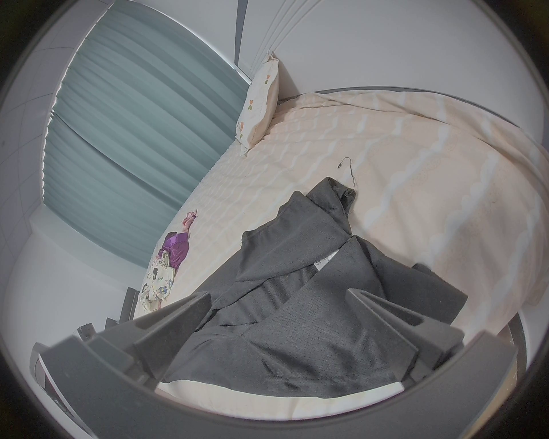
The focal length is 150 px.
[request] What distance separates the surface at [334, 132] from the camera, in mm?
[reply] 283 millimetres
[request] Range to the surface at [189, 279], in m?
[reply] 0.391 metres
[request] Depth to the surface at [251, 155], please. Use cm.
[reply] 54.5 centimetres
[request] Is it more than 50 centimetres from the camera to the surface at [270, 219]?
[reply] no
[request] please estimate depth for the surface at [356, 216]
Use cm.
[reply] 16.7 centimetres
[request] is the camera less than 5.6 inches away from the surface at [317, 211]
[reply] no
